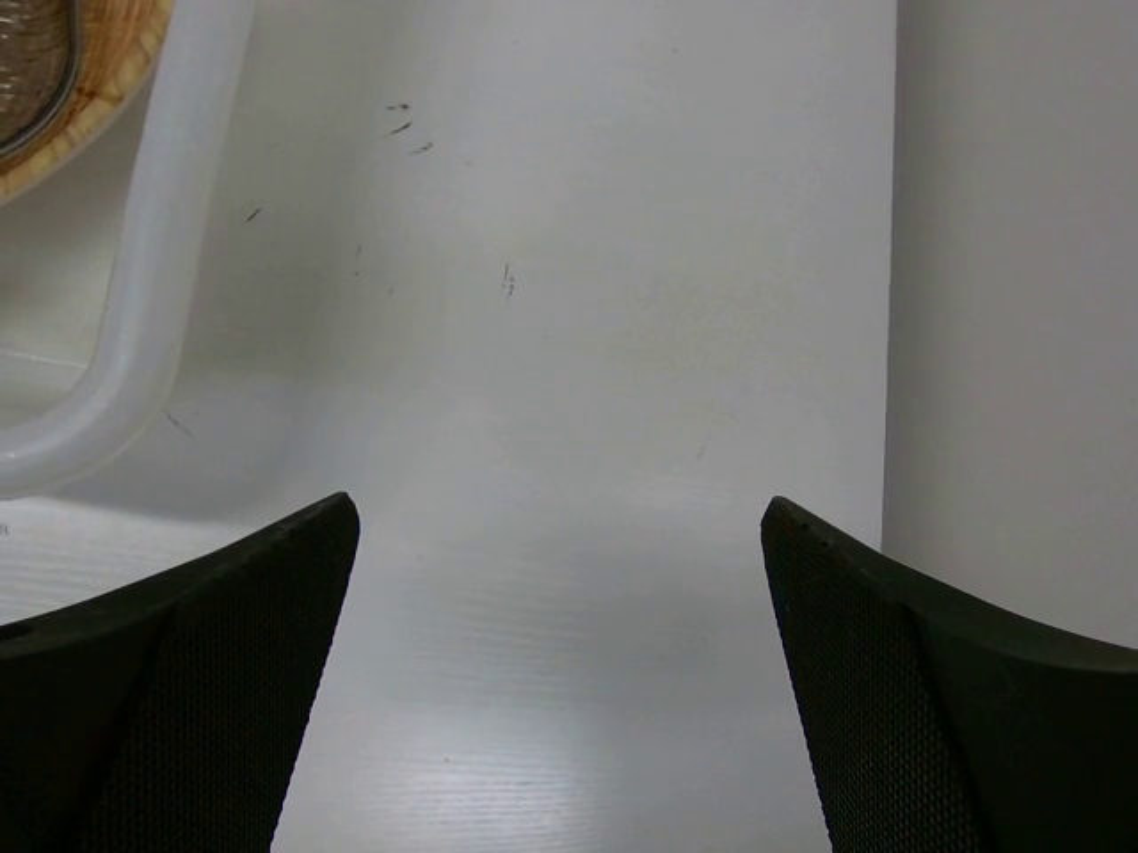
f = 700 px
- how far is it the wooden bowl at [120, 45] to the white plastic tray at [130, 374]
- About 17.8 cm
